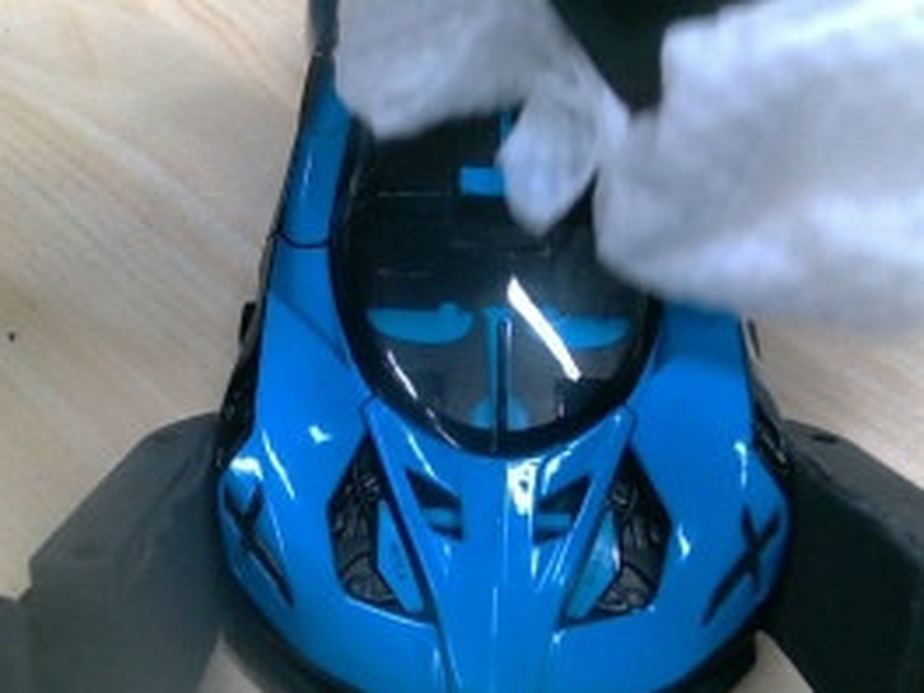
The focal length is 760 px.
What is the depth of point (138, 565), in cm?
6.3
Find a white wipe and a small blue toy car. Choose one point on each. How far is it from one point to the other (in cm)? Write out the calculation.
White wipe: at (789, 183), depth ≈ 8.0 cm
Small blue toy car: at (505, 519), depth ≈ 7.7 cm
Difference across the image ≈ 4.6 cm
Depth difference = 8.0 - 7.7 = 0.3 cm
Total distance = √(difference across the image² + depth difference²) = √(4.6² + 0.3²) = 4.6 cm
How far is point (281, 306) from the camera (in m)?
0.087
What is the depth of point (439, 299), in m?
0.086
